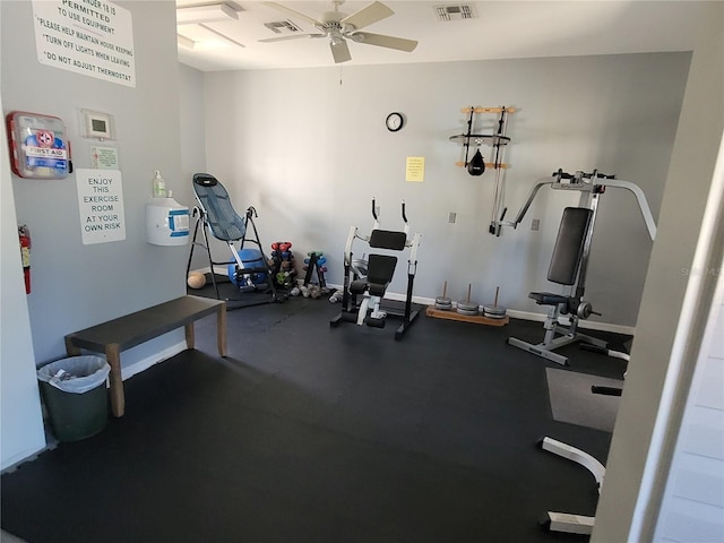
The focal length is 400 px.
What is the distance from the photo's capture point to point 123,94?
2.54 m

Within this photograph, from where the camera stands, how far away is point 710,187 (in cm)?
82

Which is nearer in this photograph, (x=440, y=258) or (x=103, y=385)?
(x=103, y=385)

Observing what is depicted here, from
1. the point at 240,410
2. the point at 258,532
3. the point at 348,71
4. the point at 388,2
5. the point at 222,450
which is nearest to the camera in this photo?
the point at 258,532

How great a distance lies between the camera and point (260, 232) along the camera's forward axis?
5.58 m

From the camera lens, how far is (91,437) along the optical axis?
7.06 ft

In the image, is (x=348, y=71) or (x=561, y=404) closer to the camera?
(x=561, y=404)

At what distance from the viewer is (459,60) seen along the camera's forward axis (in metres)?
4.35

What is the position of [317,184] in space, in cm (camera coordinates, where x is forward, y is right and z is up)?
(519, -58, 113)

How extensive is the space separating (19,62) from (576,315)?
4281mm

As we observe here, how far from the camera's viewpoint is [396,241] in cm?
406

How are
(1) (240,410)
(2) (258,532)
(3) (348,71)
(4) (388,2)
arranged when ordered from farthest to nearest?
(3) (348,71) > (4) (388,2) > (1) (240,410) > (2) (258,532)

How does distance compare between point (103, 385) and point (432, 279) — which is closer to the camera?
point (103, 385)

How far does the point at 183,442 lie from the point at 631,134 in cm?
467

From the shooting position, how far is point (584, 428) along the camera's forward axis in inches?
98.4

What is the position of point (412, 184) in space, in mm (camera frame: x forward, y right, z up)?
(4770, 602, 1035)

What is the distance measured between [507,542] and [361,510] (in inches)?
24.3

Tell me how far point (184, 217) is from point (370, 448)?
77.1 inches

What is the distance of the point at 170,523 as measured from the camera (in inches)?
64.8

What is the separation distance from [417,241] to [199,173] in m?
3.04

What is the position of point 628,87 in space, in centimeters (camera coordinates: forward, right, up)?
(392, 262, 180)

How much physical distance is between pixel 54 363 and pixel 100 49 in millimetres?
1817

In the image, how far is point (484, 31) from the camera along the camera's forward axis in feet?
11.4
